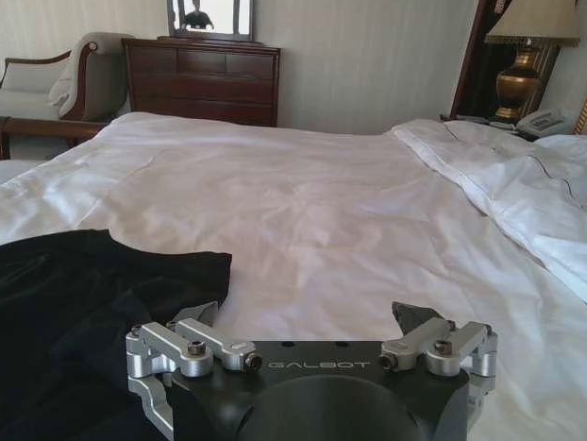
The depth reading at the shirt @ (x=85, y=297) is 45 centimeters.
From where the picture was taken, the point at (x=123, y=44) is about 268 centimeters away.
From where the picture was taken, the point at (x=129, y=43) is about 267 centimeters away.
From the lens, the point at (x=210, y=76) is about 277 centimeters away.
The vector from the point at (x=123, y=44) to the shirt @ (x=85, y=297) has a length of 280 centimeters.
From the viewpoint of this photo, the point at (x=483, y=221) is 78 centimeters away.
